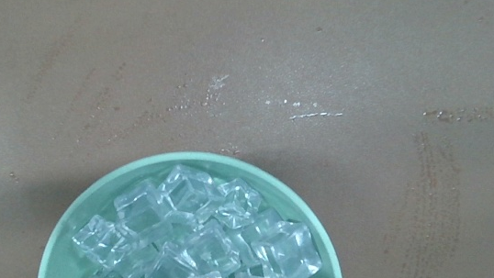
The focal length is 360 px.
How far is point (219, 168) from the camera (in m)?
0.155
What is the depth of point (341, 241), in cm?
20.5
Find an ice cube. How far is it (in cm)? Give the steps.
Location: (237, 212)
Edges: (224, 224), (246, 183)
Apparent size = √((246 - 224)² + (224 - 183)²) = 47 px
True size ≈ 2.1 cm
Distance from the camera = focal length × true size / apparent size = 360 × 2.1 / 47 = 16.1 cm
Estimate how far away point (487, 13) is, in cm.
19.2
